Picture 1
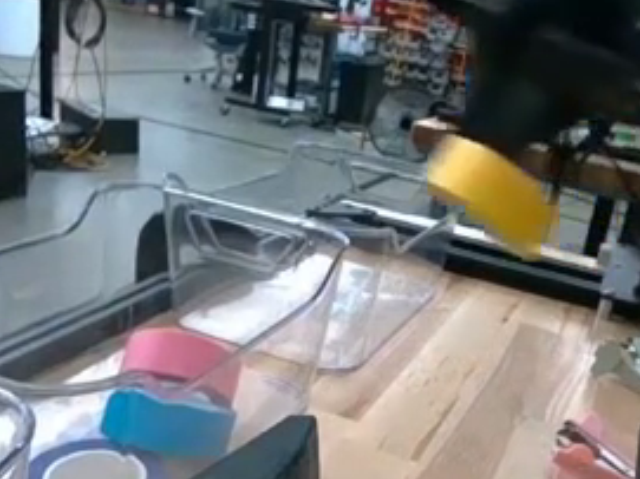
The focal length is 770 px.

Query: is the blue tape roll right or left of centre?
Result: left
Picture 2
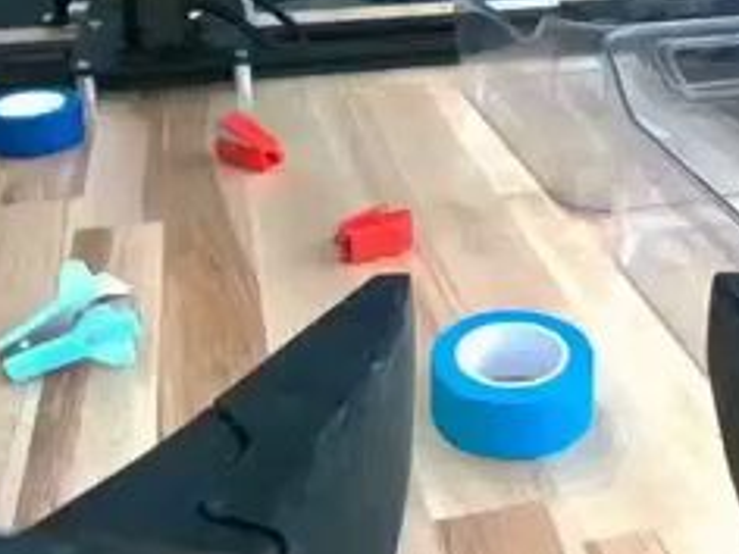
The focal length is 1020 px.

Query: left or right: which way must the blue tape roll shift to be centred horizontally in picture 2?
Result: left
